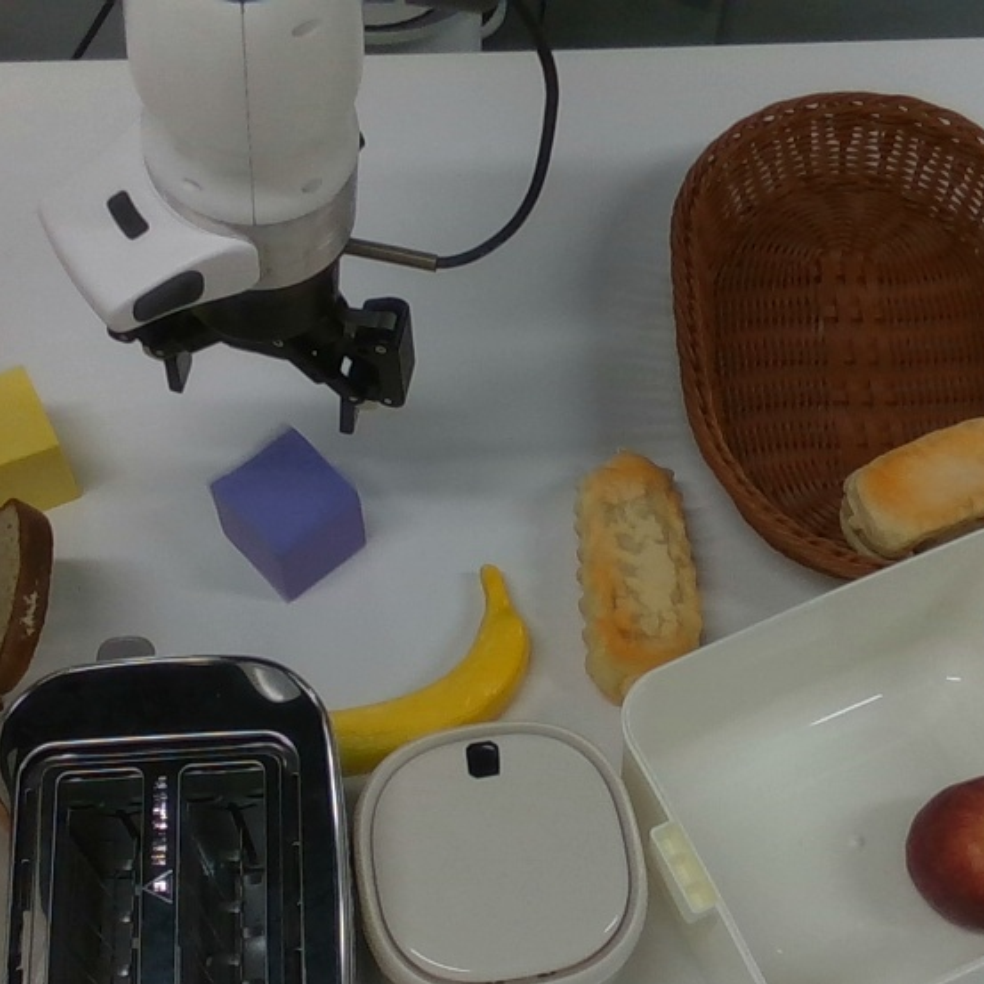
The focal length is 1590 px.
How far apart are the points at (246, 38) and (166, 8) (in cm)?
2.8
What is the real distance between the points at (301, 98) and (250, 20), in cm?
4.3
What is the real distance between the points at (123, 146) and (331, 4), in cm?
14.2
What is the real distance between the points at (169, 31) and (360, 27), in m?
0.072
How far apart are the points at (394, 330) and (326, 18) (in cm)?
21.7
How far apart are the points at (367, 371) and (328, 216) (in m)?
0.154
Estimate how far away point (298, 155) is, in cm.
60.4
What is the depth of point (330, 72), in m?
0.568
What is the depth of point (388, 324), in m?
0.750
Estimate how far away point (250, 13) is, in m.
0.529
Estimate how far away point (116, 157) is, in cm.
64.5
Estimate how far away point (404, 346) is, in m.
0.779
